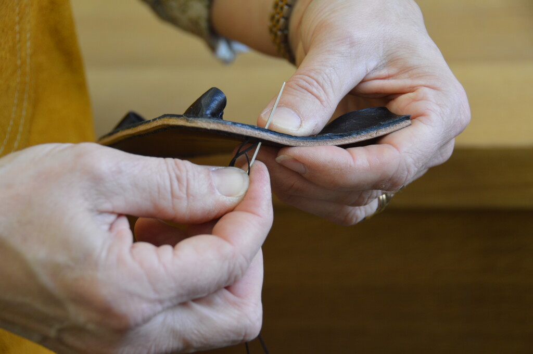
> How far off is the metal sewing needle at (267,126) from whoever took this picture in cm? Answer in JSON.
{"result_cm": 26.0}
